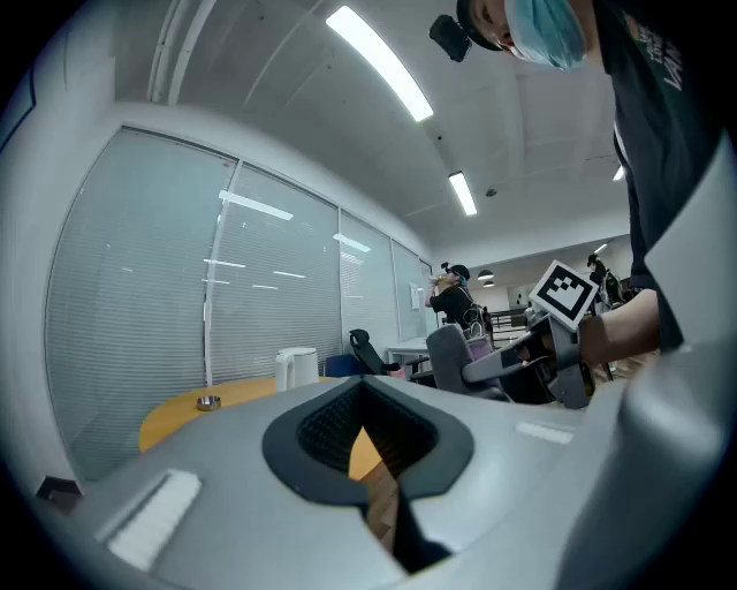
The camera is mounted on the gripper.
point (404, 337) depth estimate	262 centimetres
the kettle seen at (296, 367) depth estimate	51 centimetres
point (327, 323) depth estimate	153 centimetres
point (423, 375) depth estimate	136 centimetres
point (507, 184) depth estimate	237 centimetres
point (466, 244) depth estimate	380 centimetres
